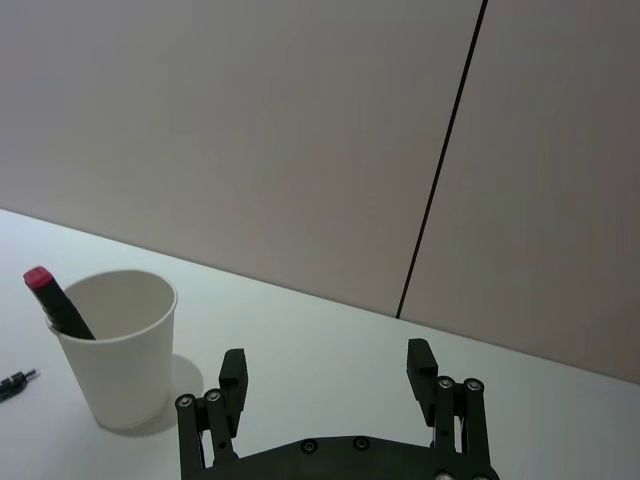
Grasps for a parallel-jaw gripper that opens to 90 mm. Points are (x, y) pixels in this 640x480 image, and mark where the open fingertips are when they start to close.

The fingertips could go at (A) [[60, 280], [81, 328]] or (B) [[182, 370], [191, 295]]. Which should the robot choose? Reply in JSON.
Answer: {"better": "A", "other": "slips"}

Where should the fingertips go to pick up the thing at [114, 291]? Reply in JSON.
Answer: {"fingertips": [[35, 323], [79, 249]]}

